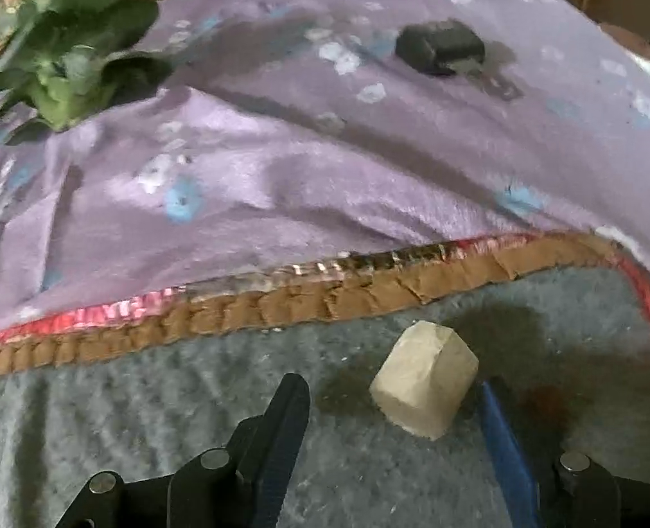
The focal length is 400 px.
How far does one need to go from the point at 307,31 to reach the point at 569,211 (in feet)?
0.834

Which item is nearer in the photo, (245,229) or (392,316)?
(392,316)

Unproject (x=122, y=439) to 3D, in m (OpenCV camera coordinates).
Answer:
(-0.080, 0.064, 0.127)

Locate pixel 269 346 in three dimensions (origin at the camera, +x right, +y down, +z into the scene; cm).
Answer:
(-2.1, 2.9, 14.0)

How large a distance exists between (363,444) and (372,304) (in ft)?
0.163

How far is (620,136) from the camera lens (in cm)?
19.6

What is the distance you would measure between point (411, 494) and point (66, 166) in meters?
0.279

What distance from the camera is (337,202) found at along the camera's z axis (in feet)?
0.570

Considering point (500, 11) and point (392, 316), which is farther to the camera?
point (500, 11)

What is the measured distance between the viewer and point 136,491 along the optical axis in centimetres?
7.2

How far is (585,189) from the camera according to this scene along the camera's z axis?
174 mm

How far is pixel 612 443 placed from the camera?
10.4cm

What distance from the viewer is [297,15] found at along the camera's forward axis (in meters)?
0.321

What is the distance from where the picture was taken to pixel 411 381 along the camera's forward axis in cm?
10.7

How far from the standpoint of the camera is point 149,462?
0.402ft

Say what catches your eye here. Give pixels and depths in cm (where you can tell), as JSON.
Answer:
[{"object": "purple flowered cloth", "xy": [301, 174], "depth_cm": 17.9}, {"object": "leafy green vegetable", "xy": [76, 58]}, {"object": "black box", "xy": [440, 47], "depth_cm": 22.3}, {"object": "pale beige blocky fruit", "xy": [424, 387], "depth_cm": 10.5}]

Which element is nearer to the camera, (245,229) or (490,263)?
(490,263)

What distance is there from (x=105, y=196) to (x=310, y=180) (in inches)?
4.99
